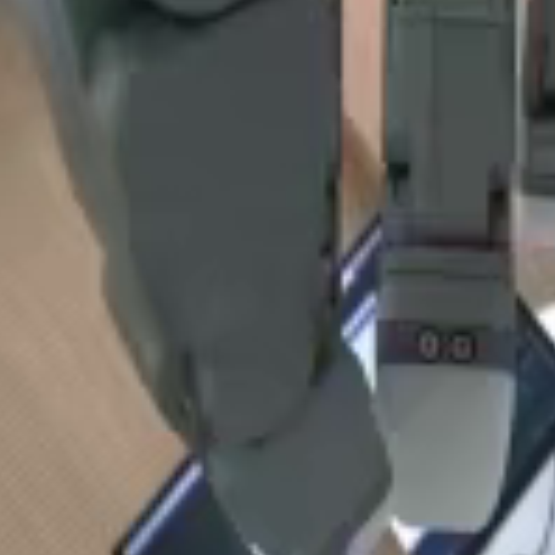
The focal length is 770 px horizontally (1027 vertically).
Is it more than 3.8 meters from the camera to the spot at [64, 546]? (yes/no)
no
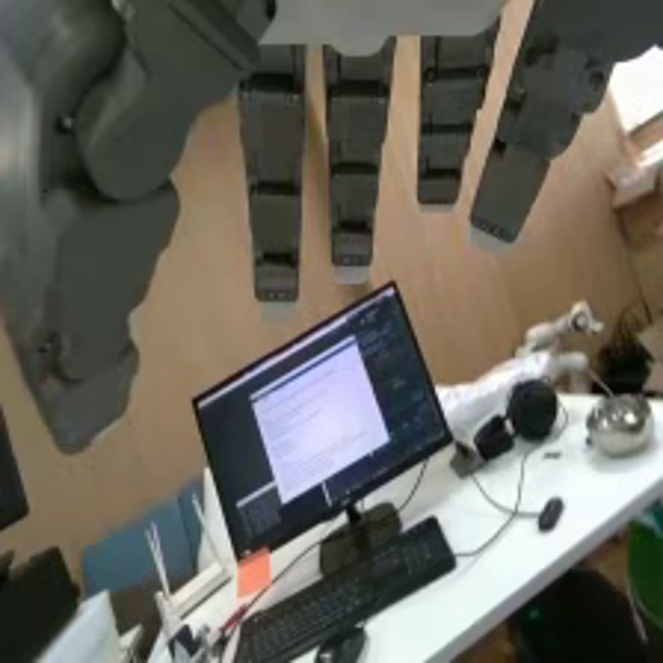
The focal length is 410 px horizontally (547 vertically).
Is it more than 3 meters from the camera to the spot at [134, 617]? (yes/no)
no
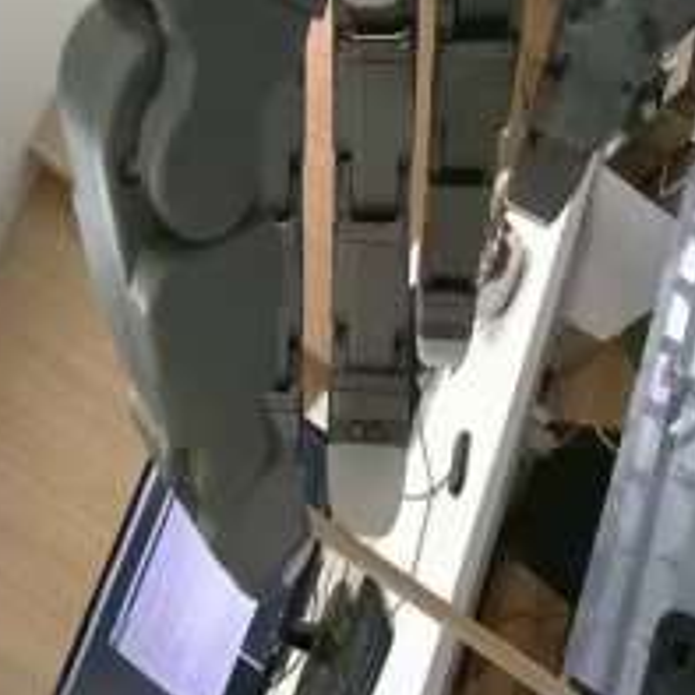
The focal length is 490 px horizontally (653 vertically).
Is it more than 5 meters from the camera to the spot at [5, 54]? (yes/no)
no
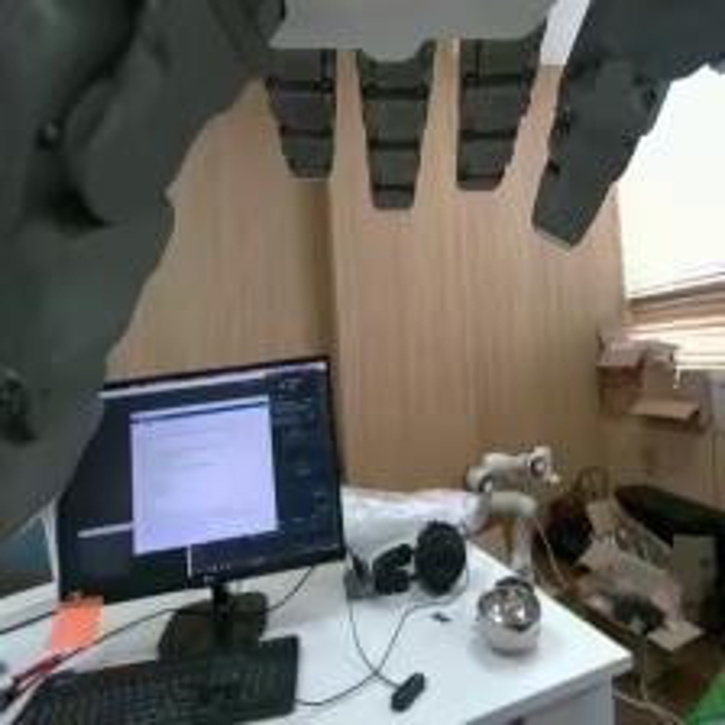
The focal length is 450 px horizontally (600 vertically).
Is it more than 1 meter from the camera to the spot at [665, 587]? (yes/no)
yes
